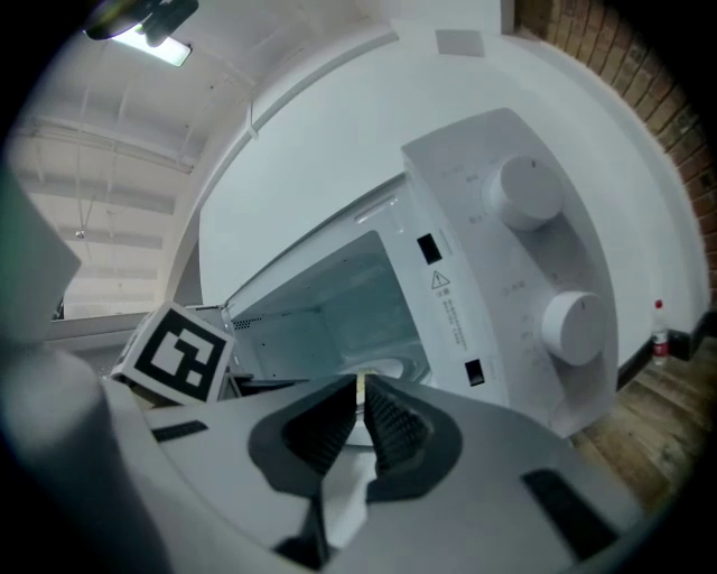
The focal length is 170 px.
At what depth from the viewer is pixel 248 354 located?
0.24m

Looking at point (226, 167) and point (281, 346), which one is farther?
point (226, 167)

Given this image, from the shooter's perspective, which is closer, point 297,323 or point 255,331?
point 255,331

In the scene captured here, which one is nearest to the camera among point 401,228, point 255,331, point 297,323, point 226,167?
point 401,228

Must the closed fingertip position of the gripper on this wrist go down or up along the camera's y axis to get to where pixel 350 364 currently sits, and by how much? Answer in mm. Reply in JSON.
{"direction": "down", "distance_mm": 140}

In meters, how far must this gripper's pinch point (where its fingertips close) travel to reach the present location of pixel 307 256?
0.11

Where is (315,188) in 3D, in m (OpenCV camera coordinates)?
(-0.168, -0.386, 0.596)

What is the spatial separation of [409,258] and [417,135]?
23.08 inches

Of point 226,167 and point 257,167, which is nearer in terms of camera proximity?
point 257,167

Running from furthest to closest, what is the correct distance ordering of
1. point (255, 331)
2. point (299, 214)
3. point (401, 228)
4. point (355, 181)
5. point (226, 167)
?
point (226, 167) → point (299, 214) → point (355, 181) → point (255, 331) → point (401, 228)

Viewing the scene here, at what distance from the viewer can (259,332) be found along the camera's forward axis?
278mm

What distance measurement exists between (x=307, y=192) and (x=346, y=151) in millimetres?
219

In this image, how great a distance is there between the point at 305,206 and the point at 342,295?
1.393 ft

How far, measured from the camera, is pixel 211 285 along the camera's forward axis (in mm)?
1000

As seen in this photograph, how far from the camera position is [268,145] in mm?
777

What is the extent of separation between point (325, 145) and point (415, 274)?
2.540 feet

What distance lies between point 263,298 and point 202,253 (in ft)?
5.04

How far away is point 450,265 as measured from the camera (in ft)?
0.37

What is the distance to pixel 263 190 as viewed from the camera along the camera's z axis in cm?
74.6

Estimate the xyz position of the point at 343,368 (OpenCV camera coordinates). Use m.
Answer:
(-0.037, 0.198, 0.393)

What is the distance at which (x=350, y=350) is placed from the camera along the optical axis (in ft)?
1.38

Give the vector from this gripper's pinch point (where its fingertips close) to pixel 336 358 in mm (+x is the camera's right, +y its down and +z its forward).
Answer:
(-50, 129, 310)

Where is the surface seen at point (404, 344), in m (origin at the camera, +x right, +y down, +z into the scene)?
(0.101, 0.124, 0.352)

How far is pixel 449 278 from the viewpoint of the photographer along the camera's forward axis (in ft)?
0.37

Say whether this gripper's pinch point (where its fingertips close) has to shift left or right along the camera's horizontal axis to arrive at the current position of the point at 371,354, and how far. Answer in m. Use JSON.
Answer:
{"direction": "right", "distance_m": 0.038}

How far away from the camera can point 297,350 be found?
1.115ft

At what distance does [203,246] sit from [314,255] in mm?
1620
